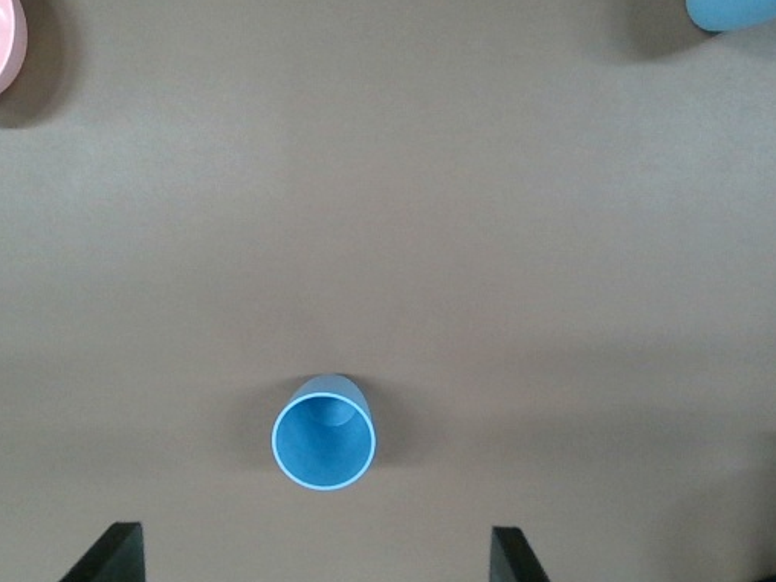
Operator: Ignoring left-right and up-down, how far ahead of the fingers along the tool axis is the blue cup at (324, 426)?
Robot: Approx. 37.4 centimeters.
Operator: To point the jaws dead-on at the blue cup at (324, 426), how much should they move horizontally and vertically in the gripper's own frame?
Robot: 1.9 centimeters to the left / 7.6 centimeters down.
